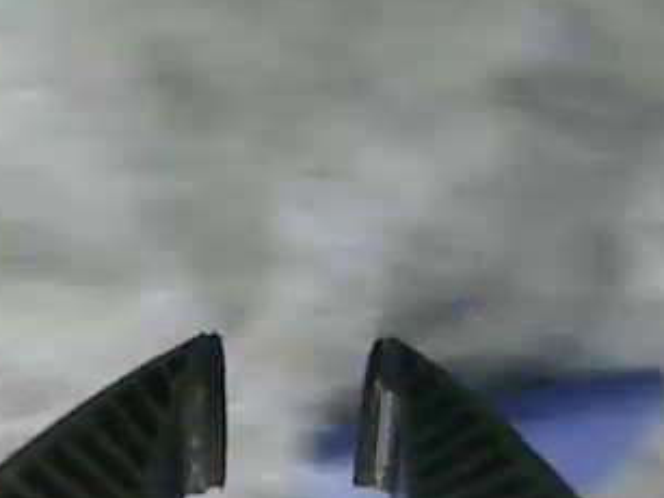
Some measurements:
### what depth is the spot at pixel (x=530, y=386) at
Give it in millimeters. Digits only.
132

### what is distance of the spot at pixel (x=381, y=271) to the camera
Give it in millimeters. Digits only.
124

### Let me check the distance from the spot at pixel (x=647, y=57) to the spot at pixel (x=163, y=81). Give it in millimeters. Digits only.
53

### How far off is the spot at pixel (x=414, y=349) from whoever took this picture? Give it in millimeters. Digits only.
119

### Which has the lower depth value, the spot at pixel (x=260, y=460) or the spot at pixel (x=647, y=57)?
spot at pixel (x=647, y=57)

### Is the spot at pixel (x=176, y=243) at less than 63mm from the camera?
no

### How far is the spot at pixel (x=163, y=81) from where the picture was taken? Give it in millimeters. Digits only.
110

